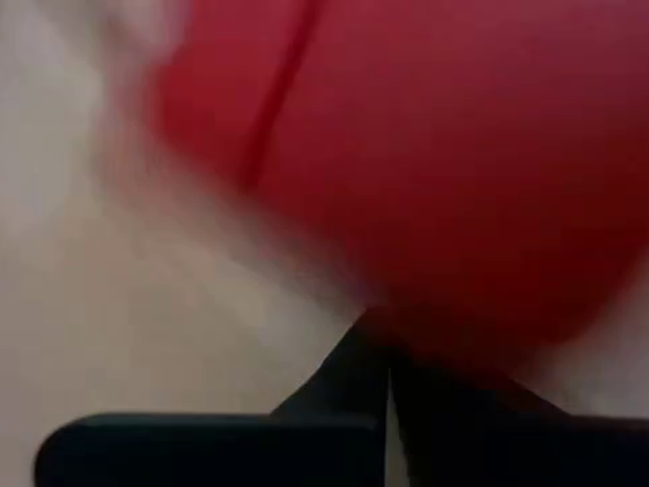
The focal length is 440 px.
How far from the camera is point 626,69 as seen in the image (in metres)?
0.11

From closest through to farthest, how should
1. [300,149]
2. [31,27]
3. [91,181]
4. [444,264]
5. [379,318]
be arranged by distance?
[379,318] → [444,264] → [300,149] → [91,181] → [31,27]

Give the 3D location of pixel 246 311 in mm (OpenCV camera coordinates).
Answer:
(-23, 21, 133)

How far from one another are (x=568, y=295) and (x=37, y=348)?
16.9 centimetres

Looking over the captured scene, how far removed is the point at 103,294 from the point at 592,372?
150 mm

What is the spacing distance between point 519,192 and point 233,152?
9.2cm

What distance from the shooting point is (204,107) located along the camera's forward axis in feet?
0.53

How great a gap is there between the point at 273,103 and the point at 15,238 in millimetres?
119

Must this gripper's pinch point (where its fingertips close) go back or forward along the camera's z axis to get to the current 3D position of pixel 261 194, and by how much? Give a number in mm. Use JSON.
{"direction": "forward", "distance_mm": 35}

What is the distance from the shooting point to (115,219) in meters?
0.16

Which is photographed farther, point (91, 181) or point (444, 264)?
point (91, 181)

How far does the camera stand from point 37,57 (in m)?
0.22

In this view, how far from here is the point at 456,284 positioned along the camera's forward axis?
11.4 cm

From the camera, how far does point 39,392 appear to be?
14.9cm

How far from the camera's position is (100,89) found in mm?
193

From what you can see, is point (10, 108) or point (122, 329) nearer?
point (122, 329)

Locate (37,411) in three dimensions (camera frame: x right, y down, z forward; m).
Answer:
(-0.094, 0.055, 0.147)

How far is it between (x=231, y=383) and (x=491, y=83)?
0.12m

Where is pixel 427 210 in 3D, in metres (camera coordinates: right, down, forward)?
(0.029, -0.009, 0.123)

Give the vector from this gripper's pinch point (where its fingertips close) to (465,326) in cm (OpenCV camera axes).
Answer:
(1.9, 0.2, 0.2)

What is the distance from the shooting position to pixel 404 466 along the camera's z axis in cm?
10.1

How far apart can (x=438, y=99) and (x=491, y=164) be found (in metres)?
0.03

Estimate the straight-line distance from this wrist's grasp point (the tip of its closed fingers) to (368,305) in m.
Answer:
0.01

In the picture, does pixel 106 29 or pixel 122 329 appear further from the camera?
pixel 106 29

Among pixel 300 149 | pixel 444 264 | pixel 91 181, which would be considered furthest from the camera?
pixel 91 181

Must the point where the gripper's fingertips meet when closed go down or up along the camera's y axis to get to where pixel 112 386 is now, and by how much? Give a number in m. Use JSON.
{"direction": "down", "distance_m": 0.026}

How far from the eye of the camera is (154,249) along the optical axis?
153 millimetres
